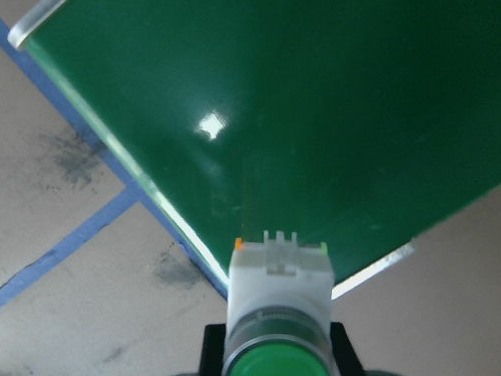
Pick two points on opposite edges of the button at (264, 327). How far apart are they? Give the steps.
Actual size ≈ 2.9 cm
Endpoints: (226, 327), (330, 327)
Apparent size = 330 - 226 = 104 px
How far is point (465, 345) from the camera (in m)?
0.285
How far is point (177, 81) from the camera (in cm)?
17.0
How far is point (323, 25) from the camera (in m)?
0.162
